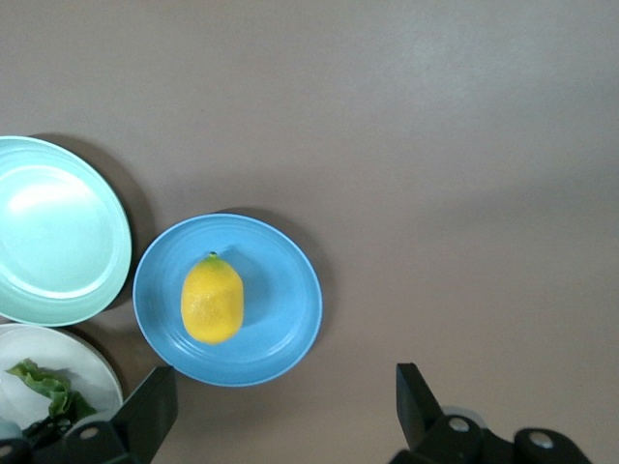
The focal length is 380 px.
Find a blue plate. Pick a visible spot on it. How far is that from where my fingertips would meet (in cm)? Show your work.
Where the fingertips would meet: pixel (287, 369), depth ≈ 16.4 cm
Blue plate: pixel (280, 290), depth ≈ 39.9 cm
Ahead = object depth - fingertip depth = 39.9 - 16.4 = 23.5 cm
Right of the fingertips ≈ -2.2 cm
Down from the fingertips ≈ 0.1 cm
Straight-line distance = sqrt(ahead^2 + right^2 + down^2) = sqrt(23.5^2 + (-2.2)^2 + 0.1^2) = 23.6 cm
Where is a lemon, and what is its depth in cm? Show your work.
Pixel: (211, 300)
Edge pixels: (212, 252), (212, 344)
Span in the image = 344 - 252 = 92 px
Physical span ≈ 9.0 cm
Distance = focal length * physical span / span in the image = 380 * 9.0 / 92 = 37.2 cm
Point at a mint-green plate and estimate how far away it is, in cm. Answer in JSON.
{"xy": [58, 232], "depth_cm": 38.9}
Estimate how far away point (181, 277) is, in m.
0.395
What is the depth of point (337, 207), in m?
0.387
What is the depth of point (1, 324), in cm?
42.5
